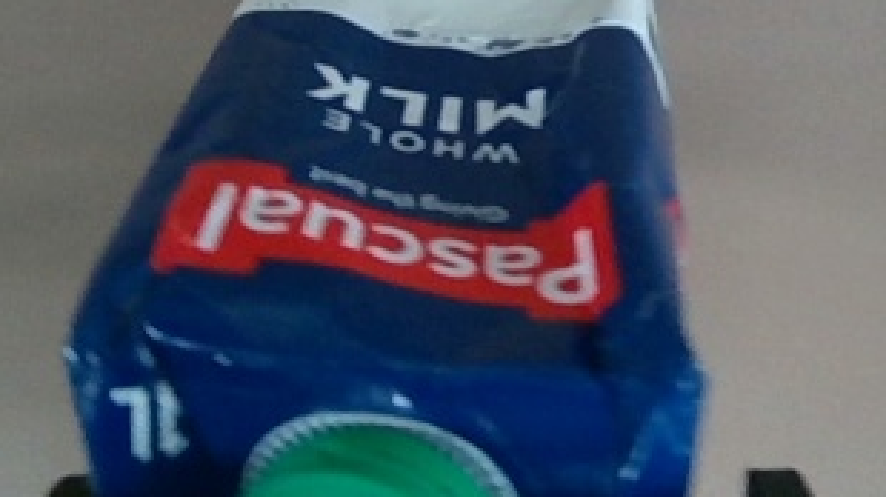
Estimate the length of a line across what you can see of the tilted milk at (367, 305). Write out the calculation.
True size: about 6.7 cm
Edges: (81, 305), (681, 305)
Size in pixels = 681 - 81 = 600 px
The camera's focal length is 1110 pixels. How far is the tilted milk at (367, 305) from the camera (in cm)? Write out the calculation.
Distance from the camera = focal length * true size / size in pixels = 1110 * 6.7 / 600 = 12.4 cm
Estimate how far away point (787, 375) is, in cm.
35.2
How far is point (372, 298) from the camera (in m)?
0.125
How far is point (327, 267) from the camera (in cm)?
12.8
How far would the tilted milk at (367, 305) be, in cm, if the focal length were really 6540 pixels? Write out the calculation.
Distance from the camera = focal length * true size / size in pixels = 6540 * 6.7 / 600 = 73.0 cm
